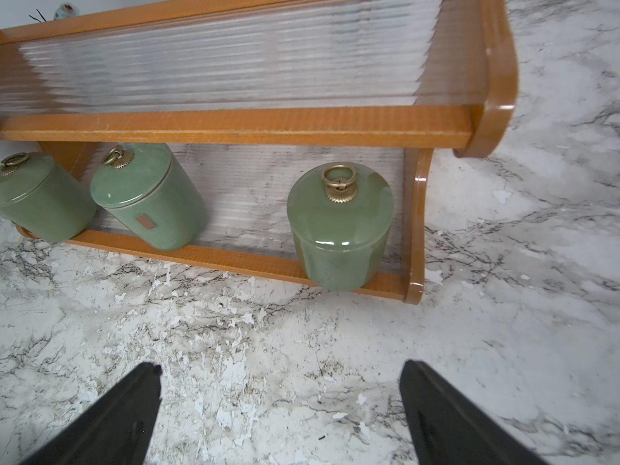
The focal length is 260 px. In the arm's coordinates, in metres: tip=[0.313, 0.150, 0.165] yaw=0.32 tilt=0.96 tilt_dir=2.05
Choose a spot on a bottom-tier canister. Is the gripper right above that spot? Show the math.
Bottom-tier canister: at (340, 225)
Going straight down, the gripper lands at: (317, 379)
Error right in the image ≈ 0.028 m
Error up in the image ≈ 0.084 m
Image right, in the arm's axes = (cos(yaw), sin(yaw)) = (cos(0.32), sin(0.32)) = (0.949, 0.315)
Image up, in the arm's axes = (-sin(yaw), cos(yaw)) = (-0.315, 0.949)
Move = error right * image right + error up * image up = 0.028 * (0.949, 0.315) + 0.084 * (-0.315, 0.949) = (0.000, 0.089) m
New position = tip + move = (0.313, 0.150) + (0.000, 0.089) = (0.313, 0.239) m
Distance to move = sqrt(0.000^2 + 0.089^2) = 0.089 m
Lined up (within 0.02 m)? 0.089 >= 0.02, so no
